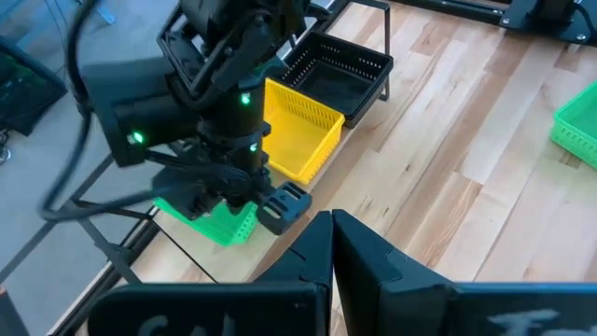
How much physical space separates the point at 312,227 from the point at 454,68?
0.546 metres

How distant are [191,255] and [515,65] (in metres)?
0.606

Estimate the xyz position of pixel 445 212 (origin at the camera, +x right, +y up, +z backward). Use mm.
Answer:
(205, -58, -428)

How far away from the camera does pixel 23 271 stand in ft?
5.577

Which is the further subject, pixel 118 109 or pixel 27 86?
pixel 27 86

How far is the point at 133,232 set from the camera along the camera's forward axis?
535 millimetres

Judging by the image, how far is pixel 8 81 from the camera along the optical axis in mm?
2078

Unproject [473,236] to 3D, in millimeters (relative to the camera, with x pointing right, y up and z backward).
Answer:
(232, -88, -405)

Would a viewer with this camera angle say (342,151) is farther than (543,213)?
Yes

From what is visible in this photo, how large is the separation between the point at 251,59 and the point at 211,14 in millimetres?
37

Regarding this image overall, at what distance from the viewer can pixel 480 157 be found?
0.448m

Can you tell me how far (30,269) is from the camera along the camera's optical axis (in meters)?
1.690

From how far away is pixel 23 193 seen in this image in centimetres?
198.1

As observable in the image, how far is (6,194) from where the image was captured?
2.019m

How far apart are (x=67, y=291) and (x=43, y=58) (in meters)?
2.063

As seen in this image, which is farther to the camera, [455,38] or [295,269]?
[455,38]

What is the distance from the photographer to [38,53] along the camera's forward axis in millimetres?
2543

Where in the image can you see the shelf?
(387, 35)
